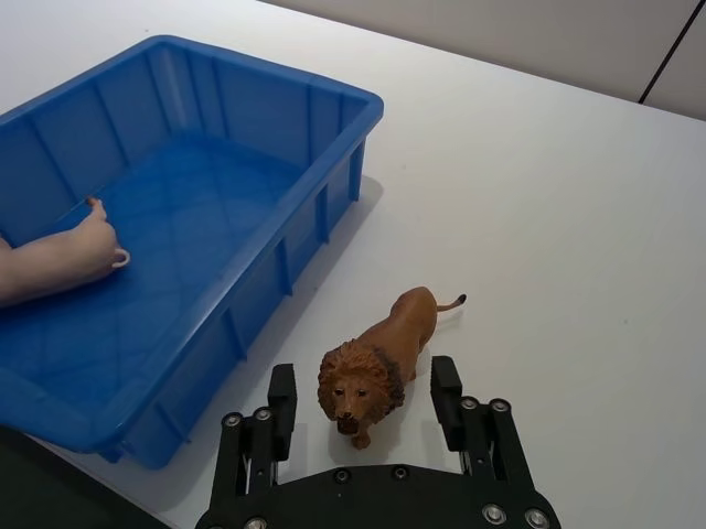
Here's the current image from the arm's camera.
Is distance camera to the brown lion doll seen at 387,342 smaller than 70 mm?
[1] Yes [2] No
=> [2]
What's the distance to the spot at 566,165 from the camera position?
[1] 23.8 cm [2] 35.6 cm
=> [2]
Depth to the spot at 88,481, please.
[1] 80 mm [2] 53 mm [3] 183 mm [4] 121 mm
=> [3]
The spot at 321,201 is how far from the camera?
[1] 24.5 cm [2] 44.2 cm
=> [1]
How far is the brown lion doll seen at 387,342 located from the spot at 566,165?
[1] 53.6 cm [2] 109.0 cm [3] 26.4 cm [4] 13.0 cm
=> [3]
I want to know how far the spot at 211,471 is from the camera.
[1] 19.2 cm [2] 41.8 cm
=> [1]
